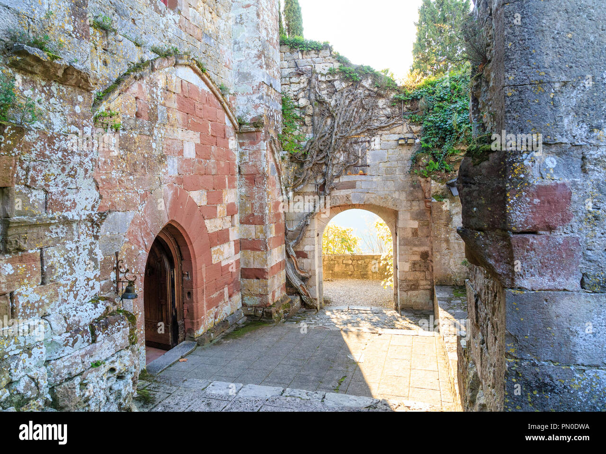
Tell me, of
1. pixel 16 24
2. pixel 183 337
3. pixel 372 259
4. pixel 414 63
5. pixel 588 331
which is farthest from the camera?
pixel 414 63

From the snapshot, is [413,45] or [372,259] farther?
[413,45]

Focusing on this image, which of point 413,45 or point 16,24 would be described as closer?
point 16,24

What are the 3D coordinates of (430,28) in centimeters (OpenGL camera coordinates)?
(606, 943, -1926)

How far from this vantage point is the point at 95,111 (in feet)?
13.4

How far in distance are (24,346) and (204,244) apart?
3596mm

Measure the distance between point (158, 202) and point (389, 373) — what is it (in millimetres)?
3576

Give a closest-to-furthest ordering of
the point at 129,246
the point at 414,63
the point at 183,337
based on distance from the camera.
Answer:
the point at 129,246, the point at 183,337, the point at 414,63

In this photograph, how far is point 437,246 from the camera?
869cm

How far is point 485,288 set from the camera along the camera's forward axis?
2793 mm

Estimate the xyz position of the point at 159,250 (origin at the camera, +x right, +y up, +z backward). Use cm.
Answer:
(-206, -34, -584)

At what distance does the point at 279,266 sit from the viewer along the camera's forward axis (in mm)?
8134

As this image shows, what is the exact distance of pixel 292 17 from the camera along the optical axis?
12899 millimetres

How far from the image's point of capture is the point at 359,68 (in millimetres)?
9191

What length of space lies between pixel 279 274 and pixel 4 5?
20.2 ft

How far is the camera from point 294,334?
6715 millimetres

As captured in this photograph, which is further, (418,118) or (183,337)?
(418,118)

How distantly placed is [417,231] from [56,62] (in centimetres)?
780

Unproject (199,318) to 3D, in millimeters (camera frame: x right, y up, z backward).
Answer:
(-1523, -1351, -5997)

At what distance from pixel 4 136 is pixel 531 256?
309cm

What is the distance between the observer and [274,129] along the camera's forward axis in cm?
797

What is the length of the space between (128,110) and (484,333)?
4.18 metres

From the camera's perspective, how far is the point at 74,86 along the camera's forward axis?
3.01m
